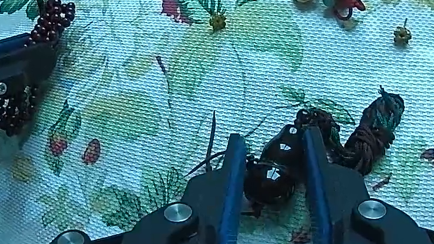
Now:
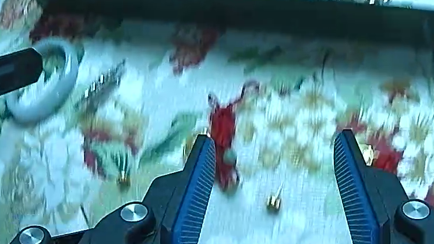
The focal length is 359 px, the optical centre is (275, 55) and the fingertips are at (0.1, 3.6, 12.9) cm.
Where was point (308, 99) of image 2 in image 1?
out of view
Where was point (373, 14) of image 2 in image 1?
out of view
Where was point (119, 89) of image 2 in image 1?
out of view
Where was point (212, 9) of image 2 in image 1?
out of view
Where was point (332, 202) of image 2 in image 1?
out of view
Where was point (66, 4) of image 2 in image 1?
out of view
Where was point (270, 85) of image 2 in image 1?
out of view
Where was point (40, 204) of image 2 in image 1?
[99, 63]
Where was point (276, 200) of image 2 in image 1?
[404, 32]
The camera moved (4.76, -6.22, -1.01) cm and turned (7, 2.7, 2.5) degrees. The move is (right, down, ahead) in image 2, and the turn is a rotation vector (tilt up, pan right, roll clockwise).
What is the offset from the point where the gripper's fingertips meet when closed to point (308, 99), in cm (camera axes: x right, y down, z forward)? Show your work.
In image 1: out of view, so can't triangulate
Estimated depth ≈ 19.2 cm
Right of the camera = (x - centre x) · depth / focal length = (308 - 275) · 19.2 / 359 = 1.8 cm
Down from the camera = (y - centre y) · depth / focal length = (99 - 55) · 19.2 / 359 = 2.4 cm
Offset = (right, down, depth) - fingertips = (1.8, 2.4, 19.2) - (0.1, 3.6, 12.9) = (1.7, -1.2, 6.3) cm
Between the fingers? no
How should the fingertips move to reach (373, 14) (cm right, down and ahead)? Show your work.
In image 1: out of view, so can't triangulate
Estimated depth ≈ 18.4 cm
Right of the camera ≈ 5.2 cm
Down from the camera ≈ -2.1 cm
Offset = (right, down, depth) - fingertips = (5.2, -2.1, 18.4) - (0.1, 3.6, 12.9) = (5.1, -5.7, 5.5) cm
Between the fingers? no
